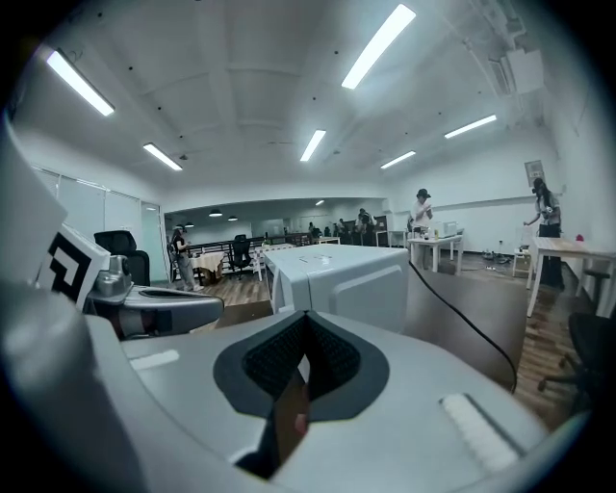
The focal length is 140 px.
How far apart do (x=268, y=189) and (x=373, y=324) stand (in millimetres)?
4378

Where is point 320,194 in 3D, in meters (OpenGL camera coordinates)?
(0.393, 1.455, -4.560)

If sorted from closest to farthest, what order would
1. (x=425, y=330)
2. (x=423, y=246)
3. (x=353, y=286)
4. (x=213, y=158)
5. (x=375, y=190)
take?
(x=353, y=286) → (x=425, y=330) → (x=423, y=246) → (x=213, y=158) → (x=375, y=190)

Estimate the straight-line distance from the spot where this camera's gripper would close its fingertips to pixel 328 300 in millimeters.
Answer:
136

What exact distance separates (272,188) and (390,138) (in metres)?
3.625

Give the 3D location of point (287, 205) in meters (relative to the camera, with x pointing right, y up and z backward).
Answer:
(-0.810, 1.305, -5.373)

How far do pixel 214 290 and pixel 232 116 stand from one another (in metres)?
3.748

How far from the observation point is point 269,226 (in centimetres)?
530.5

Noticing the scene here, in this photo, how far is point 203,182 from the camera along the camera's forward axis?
3505 millimetres

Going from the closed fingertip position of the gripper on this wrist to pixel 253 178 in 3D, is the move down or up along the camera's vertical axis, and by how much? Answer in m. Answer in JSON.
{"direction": "up", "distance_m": 1.854}

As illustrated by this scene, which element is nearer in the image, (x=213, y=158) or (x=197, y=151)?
(x=197, y=151)

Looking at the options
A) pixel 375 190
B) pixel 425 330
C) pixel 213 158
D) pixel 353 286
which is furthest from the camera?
pixel 375 190

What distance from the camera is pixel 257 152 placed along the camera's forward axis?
12.138 ft

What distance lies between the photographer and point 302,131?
3.074 metres

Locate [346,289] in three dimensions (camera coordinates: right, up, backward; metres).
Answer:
(0.065, -0.084, -0.238)

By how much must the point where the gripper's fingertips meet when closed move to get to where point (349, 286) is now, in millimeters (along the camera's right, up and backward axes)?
(78, -27, -134)

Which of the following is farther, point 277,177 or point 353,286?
point 277,177

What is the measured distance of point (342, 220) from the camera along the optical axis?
579.4cm

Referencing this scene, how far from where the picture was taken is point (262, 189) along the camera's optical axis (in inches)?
158.75

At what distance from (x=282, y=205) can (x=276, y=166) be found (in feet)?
5.153

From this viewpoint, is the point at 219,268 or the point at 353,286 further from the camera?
the point at 219,268

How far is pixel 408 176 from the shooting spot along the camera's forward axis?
430.4 cm

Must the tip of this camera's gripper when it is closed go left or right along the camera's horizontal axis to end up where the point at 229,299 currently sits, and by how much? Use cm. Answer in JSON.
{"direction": "left", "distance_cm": 142.2}

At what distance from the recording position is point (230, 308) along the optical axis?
61.5 centimetres

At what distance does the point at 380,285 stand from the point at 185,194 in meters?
5.039

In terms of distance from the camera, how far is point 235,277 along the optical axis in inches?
143.36

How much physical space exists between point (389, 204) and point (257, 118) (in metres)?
5.240
